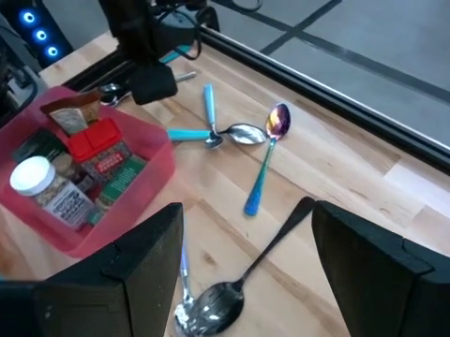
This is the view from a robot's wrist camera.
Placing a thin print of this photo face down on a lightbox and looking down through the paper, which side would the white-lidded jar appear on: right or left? Right.
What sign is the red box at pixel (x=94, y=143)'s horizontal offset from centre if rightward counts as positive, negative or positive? Negative.
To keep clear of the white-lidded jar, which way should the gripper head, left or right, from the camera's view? Right.
